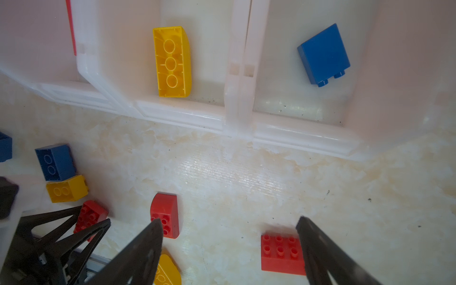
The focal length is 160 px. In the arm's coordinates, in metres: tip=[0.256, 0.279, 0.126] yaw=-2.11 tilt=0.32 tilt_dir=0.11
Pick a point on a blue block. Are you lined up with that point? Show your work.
Blue block: pixel (322, 51)
Spot straight below the gripper: (245, 159)
Offset right in the image ≈ 0.070 m
Offset up in the image ≈ 0.109 m
Image right, in the arm's axes = (cos(yaw), sin(yaw)) = (cos(-2.11), sin(-2.11)) = (-0.513, -0.858)
Image up, in the arm's axes = (-sin(yaw), cos(yaw)) = (0.858, -0.513)
Move = offset right · image right + offset up · image up = 0.070 · (-0.513, -0.858) + 0.109 · (0.858, -0.513) = (0.058, -0.116) m
Goal = tip + move = (0.256, 0.279) + (0.058, -0.116) = (0.314, 0.163) m
Length of the move = √(0.058² + (-0.116)²) = 0.130 m
Lined up (within 0.02 m)? 0.130 ≥ 0.02, so no
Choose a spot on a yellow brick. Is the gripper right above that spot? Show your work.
Yellow brick: pixel (68, 190)
Spot straight below the gripper: (245, 159)
Offset right in the image ≈ -0.263 m
Offset up in the image ≈ -0.054 m
Image right, in the arm's axes = (cos(yaw), sin(yaw)) = (cos(-2.11), sin(-2.11)) = (-0.513, -0.858)
Image up, in the arm's axes = (-sin(yaw), cos(yaw)) = (0.858, -0.513)
Move = offset right · image right + offset up · image up = -0.263 · (-0.513, -0.858) + (-0.054) · (0.858, -0.513) = (0.089, 0.253) m
Goal = tip + move = (0.256, 0.279) + (0.089, 0.253) = (0.345, 0.532) m
Length of the move = √(0.089² + 0.253²) = 0.268 m
Lined up (within 0.02 m)? 0.268 ≥ 0.02, so no
